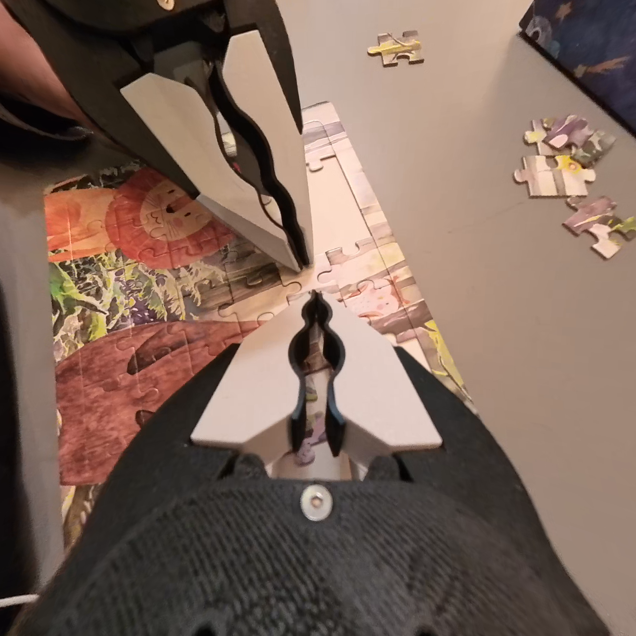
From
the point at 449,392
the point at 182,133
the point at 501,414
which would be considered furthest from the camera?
the point at 501,414

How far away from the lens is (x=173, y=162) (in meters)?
0.11

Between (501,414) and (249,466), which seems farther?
(501,414)

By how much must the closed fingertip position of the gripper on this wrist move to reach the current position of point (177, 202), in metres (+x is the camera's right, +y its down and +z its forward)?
(-0.097, -0.064, 0.030)

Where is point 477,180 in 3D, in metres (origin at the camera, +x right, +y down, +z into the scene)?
(0.105, -0.090, 0.176)

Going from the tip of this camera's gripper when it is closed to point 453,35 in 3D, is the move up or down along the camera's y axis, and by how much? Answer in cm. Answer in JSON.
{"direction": "up", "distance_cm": 21.0}

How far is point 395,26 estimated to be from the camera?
218mm

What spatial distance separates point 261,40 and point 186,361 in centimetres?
15.7

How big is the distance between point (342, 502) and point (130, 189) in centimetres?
23.0

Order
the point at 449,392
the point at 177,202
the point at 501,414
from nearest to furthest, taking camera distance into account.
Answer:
the point at 449,392 → the point at 501,414 → the point at 177,202

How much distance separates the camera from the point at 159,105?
4.07 inches

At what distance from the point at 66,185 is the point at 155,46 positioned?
145mm

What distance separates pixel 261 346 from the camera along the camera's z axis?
0.308 feet

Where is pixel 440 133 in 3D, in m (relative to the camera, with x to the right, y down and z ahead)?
(0.086, -0.130, 0.188)

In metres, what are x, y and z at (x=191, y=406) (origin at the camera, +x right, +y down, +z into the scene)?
(-0.034, 0.024, 0.073)

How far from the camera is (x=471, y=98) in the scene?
0.19 m

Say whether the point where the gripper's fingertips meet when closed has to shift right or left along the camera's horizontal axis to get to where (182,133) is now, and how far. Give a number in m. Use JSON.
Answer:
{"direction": "left", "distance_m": 0.055}

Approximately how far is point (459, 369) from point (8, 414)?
250 mm

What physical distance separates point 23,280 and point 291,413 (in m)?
0.21

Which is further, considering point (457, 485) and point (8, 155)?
point (8, 155)

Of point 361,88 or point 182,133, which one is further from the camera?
point 361,88

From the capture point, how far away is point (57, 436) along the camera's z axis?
146 mm

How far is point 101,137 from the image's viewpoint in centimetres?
20.1

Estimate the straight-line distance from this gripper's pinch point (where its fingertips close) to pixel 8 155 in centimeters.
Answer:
26.2

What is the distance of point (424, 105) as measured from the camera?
7.68 inches

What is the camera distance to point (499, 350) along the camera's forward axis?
14.6cm

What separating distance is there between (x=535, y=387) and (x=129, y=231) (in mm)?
261
